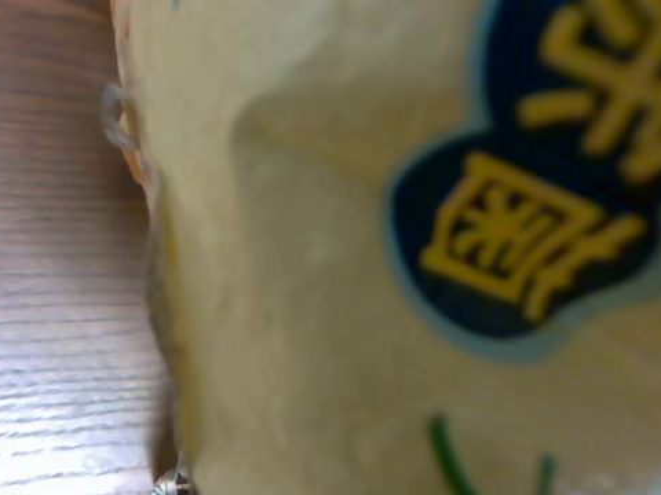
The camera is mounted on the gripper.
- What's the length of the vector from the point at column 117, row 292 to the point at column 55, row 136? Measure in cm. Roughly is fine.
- 5 centimetres
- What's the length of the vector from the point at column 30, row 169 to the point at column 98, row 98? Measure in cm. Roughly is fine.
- 3 centimetres
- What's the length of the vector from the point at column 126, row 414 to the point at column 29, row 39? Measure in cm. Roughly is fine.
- 13 centimetres
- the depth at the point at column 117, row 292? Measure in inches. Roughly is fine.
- 6 inches
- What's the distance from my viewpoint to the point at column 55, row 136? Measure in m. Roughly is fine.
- 0.13 metres
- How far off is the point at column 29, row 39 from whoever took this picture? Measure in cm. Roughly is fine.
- 13 centimetres
